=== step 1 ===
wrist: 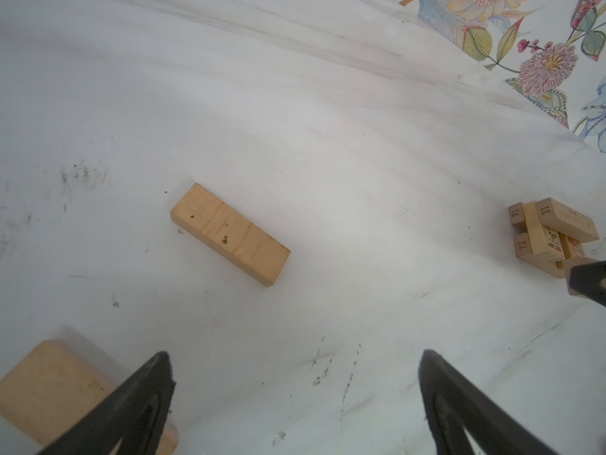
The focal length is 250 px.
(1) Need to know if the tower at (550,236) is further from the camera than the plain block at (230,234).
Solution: Yes
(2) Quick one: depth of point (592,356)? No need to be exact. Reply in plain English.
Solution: Point (592,356) sits about 29 cm away.
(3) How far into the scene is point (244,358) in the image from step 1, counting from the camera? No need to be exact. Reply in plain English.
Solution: Roughly 15 cm from the viewpoint.
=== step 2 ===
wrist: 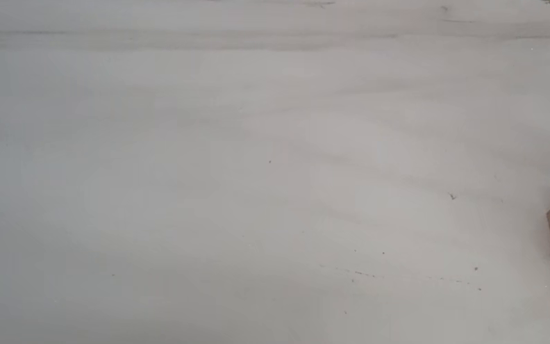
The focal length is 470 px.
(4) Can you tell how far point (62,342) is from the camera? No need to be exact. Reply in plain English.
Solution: Maybe 22 cm.
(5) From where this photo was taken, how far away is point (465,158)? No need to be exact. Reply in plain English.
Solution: About 34 cm from the camera.
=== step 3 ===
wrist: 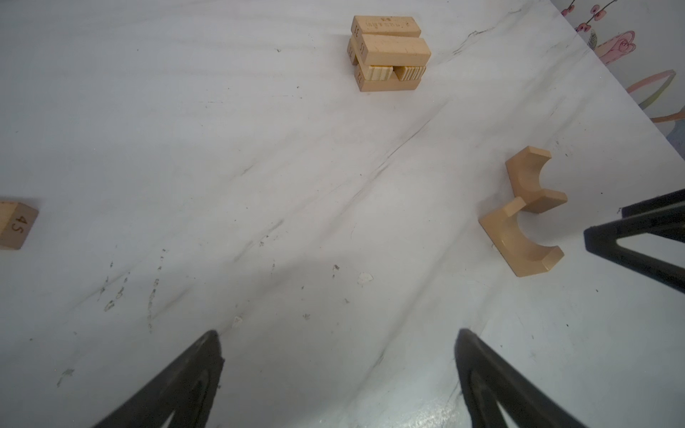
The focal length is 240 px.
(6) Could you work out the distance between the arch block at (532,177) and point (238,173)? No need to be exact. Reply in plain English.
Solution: It's about 31 cm.
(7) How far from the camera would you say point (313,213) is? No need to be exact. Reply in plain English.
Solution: Roughly 20 cm.
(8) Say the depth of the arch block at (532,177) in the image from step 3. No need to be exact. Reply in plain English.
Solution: The arch block at (532,177) in the image from step 3 sits about 27 cm away.
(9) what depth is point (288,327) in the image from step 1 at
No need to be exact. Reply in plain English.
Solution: Roughly 17 cm.
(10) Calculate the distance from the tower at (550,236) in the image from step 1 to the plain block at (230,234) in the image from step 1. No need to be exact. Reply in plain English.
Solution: Close to 34 cm.
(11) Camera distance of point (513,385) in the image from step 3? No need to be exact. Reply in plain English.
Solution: It's about 7 cm away.
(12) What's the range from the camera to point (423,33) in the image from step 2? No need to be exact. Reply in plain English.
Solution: Roughly 41 cm.
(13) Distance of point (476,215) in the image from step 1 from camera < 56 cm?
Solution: Yes
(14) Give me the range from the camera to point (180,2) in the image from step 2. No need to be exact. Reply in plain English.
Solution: Depth: 36 cm.
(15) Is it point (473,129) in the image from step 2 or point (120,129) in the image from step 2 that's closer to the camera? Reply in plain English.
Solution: Point (120,129) in the image from step 2 is in front.
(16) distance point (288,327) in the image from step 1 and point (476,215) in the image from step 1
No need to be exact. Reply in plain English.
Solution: Close to 25 cm.
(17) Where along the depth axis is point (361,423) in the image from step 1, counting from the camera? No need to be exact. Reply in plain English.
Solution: Looks like 17 cm.
